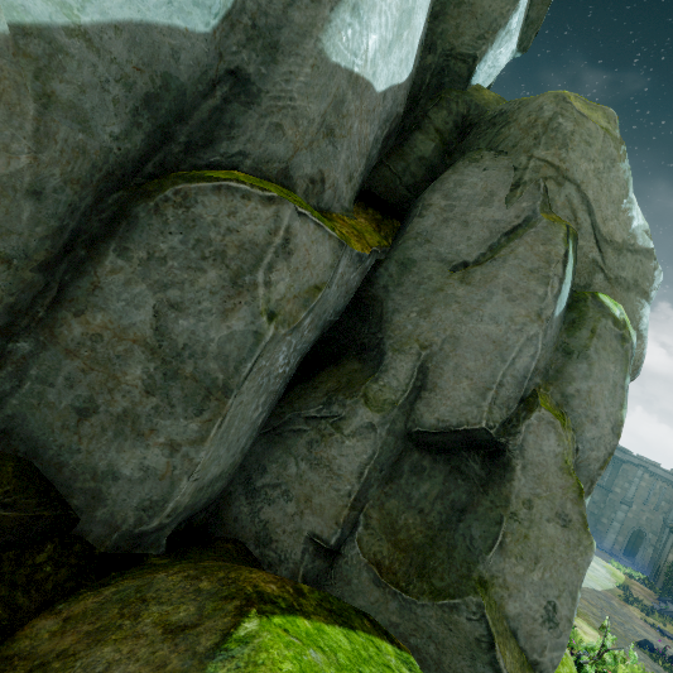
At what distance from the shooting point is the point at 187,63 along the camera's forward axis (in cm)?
351

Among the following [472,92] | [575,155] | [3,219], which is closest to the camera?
[3,219]

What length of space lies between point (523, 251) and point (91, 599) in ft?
18.0

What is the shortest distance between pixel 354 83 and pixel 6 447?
5092 mm

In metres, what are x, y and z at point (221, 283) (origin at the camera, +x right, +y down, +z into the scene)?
(-1.02, -0.48, 3.69)

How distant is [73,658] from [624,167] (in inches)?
317

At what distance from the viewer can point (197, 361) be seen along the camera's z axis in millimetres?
3643

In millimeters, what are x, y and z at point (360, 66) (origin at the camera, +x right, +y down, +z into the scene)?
(299, -3254, 4787)

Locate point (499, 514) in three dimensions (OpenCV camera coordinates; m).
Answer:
(1.74, 1.89, 4.23)

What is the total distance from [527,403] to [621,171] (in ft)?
13.1

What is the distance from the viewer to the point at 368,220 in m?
6.64

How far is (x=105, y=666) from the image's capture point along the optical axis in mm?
2456

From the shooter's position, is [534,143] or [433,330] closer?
[433,330]

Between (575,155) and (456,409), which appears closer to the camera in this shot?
(456,409)

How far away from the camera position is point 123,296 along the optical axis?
3526 millimetres

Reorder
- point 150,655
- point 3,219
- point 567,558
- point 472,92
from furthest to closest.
1. point 472,92
2. point 567,558
3. point 3,219
4. point 150,655

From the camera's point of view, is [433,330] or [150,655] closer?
[150,655]

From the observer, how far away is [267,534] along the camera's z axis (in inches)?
185

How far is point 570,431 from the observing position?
4559 millimetres

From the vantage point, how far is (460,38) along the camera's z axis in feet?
23.3

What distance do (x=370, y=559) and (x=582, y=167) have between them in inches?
229

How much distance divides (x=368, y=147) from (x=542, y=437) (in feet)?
15.5

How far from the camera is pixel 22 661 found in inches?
103
